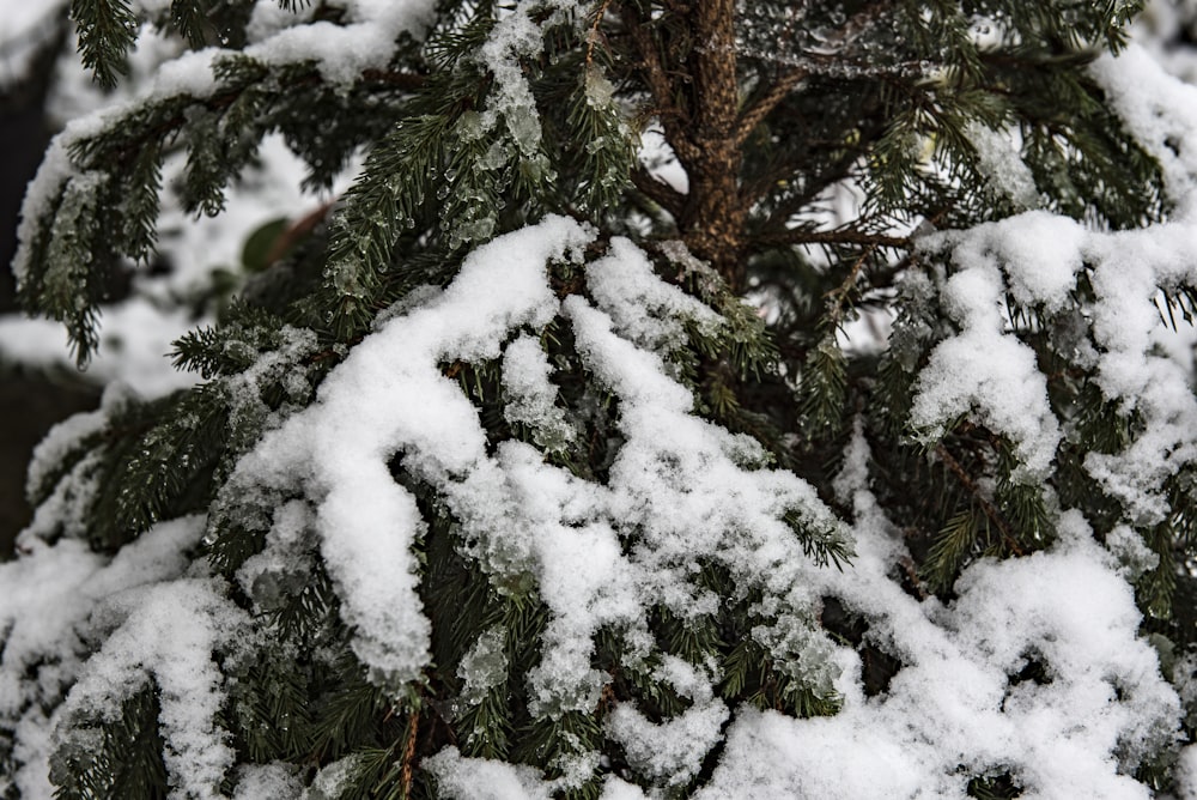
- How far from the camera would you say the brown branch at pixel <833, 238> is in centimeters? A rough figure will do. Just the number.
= 68
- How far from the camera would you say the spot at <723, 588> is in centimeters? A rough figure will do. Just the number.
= 57
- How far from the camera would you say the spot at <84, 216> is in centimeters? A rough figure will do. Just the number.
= 68
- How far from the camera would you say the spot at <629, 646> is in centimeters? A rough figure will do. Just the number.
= 55
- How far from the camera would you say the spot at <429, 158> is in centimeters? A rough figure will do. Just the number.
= 59
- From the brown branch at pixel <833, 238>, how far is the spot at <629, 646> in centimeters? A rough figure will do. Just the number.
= 26
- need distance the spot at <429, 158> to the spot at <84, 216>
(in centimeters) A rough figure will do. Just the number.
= 22
